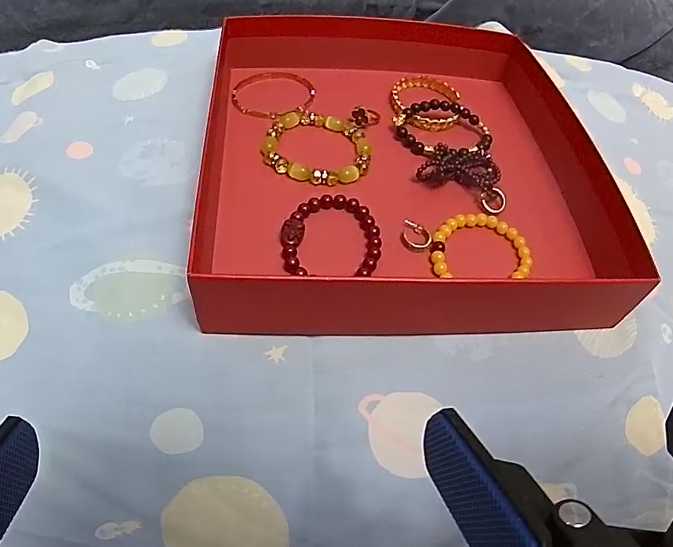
Q: distance camera the light blue cloth at (69, 252)
Use a full sentence. It may not be in the frame, in which case answer "unknown".
A: The distance from the camera to the light blue cloth at (69, 252) is 24.3 cm.
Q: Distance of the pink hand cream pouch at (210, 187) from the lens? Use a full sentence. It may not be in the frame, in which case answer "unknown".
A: unknown
Q: quick q: point (491, 60) under 19 cm from the cam?
A: No
Q: Need depth of point (616, 359) from the camera. Use a full sentence.
A: The z-distance from the camera to point (616, 359) is 24.5 cm.
Q: Find a shallow red box. Give the pixel, then the depth in centimetres. It may not be in the frame, in which case answer "unknown".
A: (414, 303), 21.3 cm
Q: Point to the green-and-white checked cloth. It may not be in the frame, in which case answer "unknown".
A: unknown
